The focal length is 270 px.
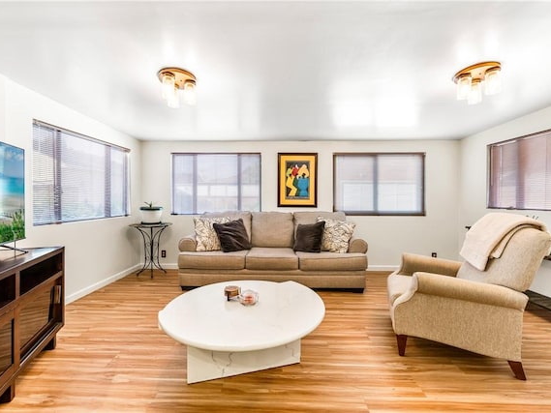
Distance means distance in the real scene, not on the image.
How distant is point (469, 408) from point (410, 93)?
2.35 m

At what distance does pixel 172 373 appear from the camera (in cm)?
175

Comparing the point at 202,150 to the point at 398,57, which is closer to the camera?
the point at 398,57

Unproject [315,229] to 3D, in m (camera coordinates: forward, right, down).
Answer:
(3.64, 0.53, 0.31)

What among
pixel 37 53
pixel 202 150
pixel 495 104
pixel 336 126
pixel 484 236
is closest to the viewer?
pixel 37 53

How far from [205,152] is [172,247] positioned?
1638mm

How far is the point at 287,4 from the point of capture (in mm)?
1343

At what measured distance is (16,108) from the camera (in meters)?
2.28

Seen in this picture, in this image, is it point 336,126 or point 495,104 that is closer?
point 495,104

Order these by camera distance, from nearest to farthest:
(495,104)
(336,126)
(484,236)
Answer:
(484,236)
(495,104)
(336,126)

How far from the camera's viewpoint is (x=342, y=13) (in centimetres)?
142

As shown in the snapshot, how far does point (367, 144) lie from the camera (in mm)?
4362

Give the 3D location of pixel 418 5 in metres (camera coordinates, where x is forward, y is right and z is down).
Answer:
(1.37, 0.72, -1.01)

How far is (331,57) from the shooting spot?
1840 mm

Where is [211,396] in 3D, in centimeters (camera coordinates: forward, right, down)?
(156, -37, 111)

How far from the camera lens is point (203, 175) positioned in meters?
4.40

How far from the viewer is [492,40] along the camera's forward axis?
5.45ft

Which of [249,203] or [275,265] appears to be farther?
[249,203]

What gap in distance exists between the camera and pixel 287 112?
9.75ft

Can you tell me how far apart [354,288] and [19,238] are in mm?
3244

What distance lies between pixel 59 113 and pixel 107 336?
229cm

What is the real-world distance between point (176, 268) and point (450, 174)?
15.2 feet

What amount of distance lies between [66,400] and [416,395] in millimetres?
2036
